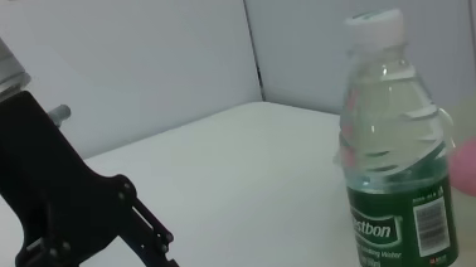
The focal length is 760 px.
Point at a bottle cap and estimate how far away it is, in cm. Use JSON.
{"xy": [375, 32], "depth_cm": 41.5}
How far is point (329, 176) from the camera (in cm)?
71.9
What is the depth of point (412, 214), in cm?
43.6
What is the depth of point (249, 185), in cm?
74.1
